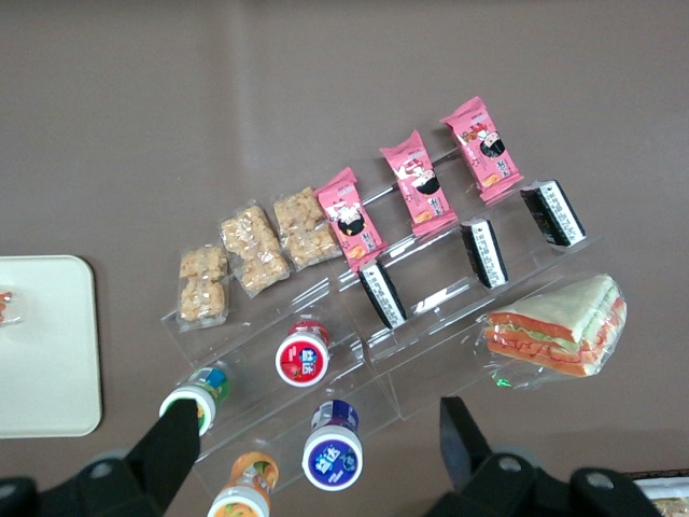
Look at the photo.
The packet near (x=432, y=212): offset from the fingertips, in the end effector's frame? right by 11.3 centimetres; up by 6.4 centimetres; forward by 38.3 centimetres
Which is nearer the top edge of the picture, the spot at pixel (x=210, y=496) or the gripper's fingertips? the gripper's fingertips
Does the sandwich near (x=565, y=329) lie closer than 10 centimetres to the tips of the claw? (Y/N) N
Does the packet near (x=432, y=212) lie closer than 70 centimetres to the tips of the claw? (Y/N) Y
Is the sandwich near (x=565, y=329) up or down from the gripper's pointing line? down
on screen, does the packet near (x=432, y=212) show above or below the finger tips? above
